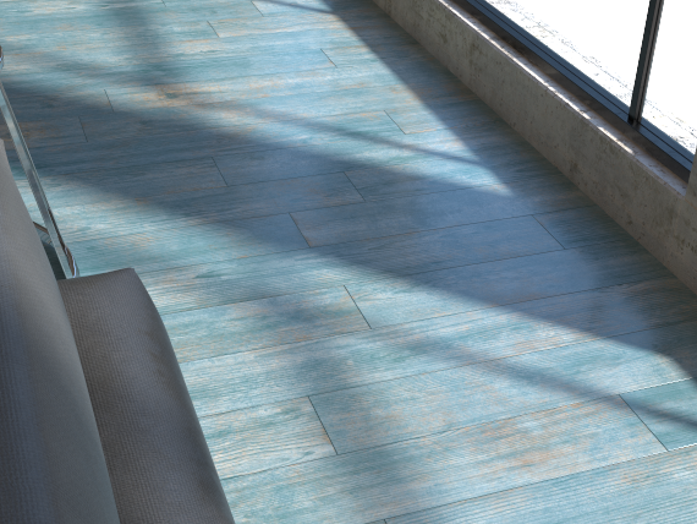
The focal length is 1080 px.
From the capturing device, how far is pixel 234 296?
2147mm

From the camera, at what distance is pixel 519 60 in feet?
9.30

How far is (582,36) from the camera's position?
8.60 feet

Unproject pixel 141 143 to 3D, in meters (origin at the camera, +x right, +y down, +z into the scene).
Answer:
(-0.51, -0.29, 2.72)

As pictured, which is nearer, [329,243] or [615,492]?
[615,492]

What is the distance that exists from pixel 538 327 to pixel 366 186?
654mm

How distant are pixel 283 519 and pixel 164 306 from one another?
0.62 m

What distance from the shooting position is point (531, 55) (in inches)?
111

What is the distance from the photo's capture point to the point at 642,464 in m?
1.76

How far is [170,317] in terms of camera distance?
208 cm

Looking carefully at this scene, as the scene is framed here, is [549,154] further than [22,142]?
Yes

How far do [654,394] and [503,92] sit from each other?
1.21 m

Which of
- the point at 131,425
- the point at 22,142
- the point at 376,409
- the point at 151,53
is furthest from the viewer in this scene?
the point at 151,53

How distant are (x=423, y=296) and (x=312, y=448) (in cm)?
51

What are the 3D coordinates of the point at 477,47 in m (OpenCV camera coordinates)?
(0.36, -0.59, 3.02)

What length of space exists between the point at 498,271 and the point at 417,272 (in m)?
0.17

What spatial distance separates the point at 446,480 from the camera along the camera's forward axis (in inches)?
67.4

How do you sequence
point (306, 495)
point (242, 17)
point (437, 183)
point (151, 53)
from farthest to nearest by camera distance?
point (242, 17) > point (151, 53) > point (437, 183) > point (306, 495)

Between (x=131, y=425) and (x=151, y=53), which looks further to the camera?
(x=151, y=53)

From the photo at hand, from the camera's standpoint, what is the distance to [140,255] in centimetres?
227

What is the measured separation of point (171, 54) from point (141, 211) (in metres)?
0.95

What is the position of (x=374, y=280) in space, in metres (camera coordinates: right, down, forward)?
(0.05, 0.04, 2.21)

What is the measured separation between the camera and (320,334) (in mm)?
2046
